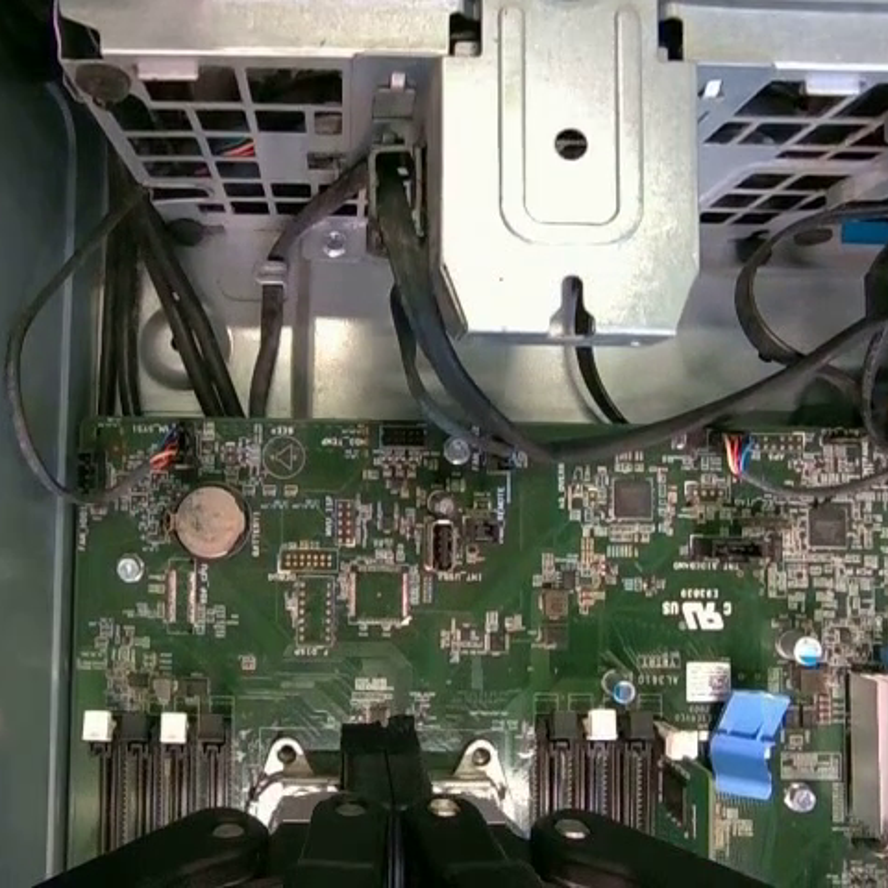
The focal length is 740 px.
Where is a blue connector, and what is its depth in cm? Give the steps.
Location: (742, 740)
Endpoints: (735, 794), (755, 692)
Apparent size = sqrt((755 - 735)^2 + (794 - 692)^2) = 104 px
Actual size: about 3.0 cm
Depth = focal length * actual size / apparent size = 740 * 3.0 / 104 = 21.3 cm
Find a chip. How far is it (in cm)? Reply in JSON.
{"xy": [631, 491], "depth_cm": 21.4}
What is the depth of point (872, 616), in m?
0.213
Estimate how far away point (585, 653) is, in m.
0.212
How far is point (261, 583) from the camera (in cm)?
21.3
